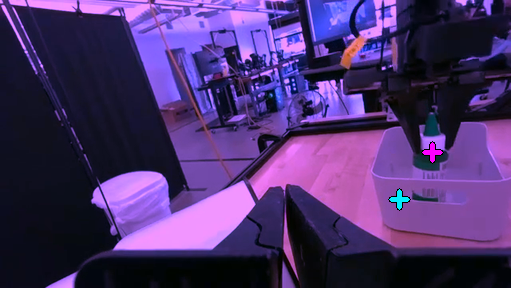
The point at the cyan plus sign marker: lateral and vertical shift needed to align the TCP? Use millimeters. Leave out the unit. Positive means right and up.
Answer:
+161, -111
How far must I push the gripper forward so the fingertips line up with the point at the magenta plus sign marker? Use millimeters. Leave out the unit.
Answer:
161
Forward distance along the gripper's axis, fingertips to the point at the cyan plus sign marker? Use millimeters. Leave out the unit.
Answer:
174
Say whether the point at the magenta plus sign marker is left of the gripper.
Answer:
No
